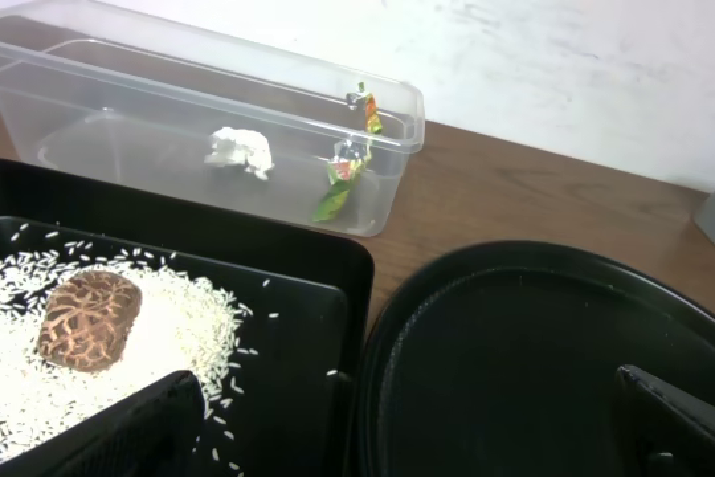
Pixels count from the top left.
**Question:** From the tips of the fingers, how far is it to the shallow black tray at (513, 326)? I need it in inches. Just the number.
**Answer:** 10.0

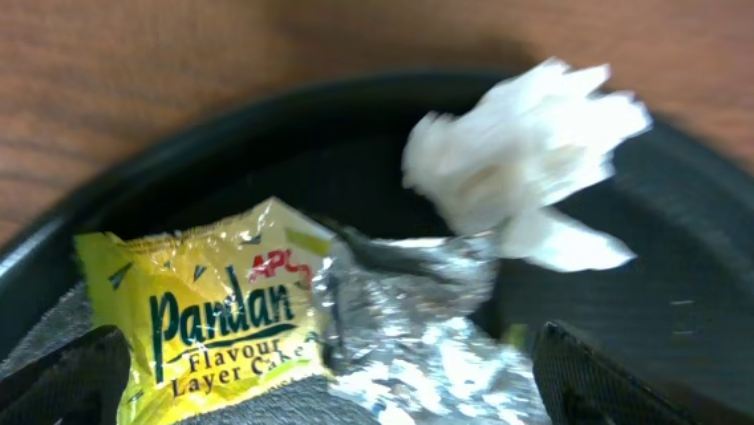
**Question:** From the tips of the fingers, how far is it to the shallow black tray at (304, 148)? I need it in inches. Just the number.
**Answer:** 2.4

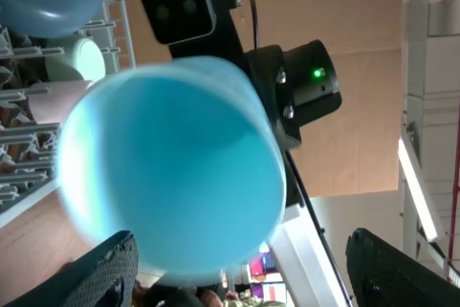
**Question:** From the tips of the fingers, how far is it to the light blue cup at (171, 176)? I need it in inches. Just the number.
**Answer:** 2.2

